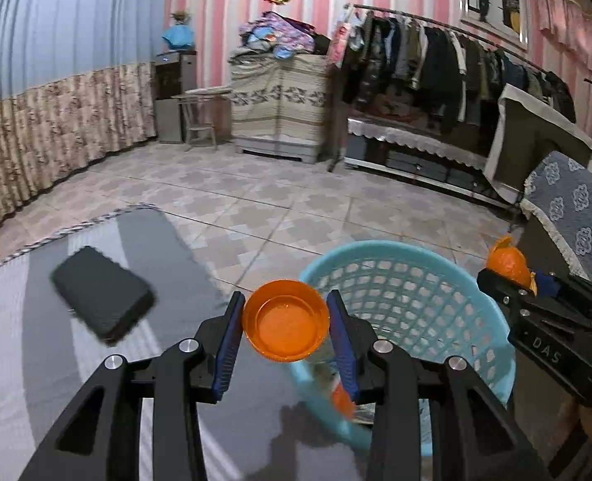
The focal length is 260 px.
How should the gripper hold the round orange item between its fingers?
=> Grip it by its opposite sides with just enough force to keep it from slipping.
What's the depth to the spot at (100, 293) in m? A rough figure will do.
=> 0.2 meters.
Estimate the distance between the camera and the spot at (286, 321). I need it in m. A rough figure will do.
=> 0.1 meters.
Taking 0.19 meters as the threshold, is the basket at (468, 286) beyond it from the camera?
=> Yes.
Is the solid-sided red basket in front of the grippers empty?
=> The basket is blue with holes, and it isn't empty.
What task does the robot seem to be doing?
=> Putting items into a basket
